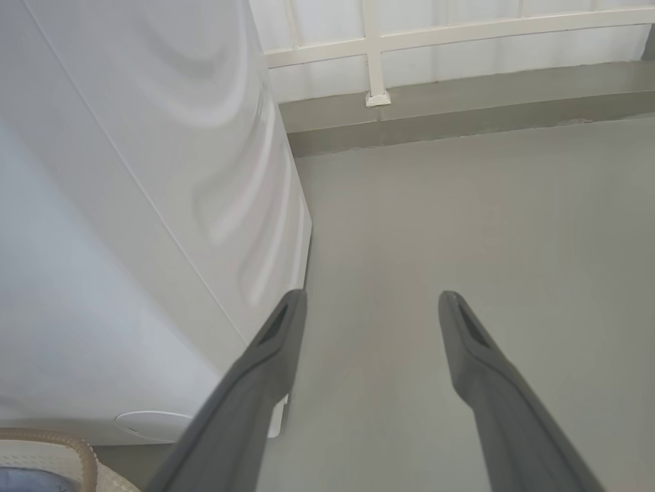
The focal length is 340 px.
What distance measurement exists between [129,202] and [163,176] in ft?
0.13

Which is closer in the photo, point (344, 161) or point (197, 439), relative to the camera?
point (197, 439)

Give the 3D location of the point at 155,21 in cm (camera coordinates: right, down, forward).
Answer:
(-12.0, -15.7, 26.0)

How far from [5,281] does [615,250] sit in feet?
2.38

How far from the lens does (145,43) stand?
0.25 metres

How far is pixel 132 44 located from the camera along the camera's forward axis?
233mm

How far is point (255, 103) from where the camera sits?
0.46 meters

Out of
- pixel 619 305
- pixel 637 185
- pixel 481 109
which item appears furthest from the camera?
pixel 481 109

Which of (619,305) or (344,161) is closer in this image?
(619,305)

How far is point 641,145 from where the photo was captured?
26.80 inches

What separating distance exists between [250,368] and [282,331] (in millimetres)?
16

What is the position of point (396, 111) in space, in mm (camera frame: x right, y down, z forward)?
(187, -357, 914)

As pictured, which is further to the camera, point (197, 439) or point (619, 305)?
point (619, 305)

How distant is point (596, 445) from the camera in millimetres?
310

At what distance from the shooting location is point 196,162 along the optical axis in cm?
29.2

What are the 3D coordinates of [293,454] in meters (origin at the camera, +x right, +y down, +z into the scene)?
(-0.041, 0.251, 0.393)

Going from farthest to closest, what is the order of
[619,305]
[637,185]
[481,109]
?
[481,109]
[637,185]
[619,305]

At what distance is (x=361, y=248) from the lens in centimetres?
64.3

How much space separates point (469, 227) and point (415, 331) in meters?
0.25

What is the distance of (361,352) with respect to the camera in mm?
480

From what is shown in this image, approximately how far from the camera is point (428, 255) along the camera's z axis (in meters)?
0.59

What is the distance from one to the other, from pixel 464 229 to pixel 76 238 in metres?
0.58

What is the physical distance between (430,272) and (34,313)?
1.604ft
